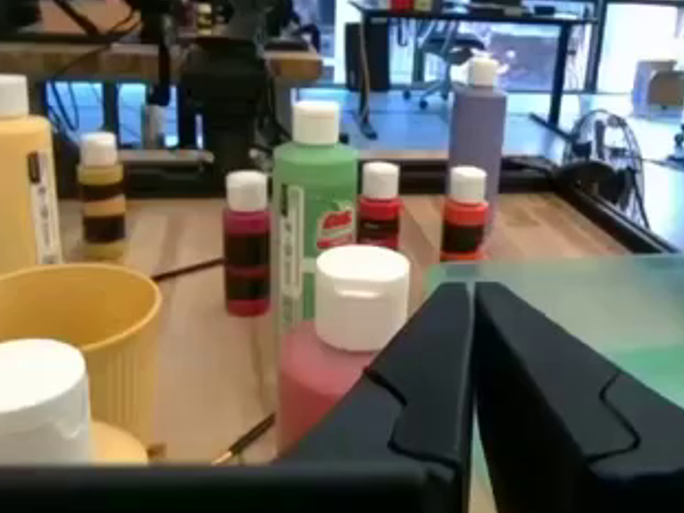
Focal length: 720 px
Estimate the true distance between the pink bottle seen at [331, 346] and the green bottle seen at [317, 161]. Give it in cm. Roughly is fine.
Best guess: 22 centimetres.
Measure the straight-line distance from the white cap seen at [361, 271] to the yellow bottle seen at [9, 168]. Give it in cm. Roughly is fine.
Best guess: 33 centimetres.
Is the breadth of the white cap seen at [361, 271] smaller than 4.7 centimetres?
Yes
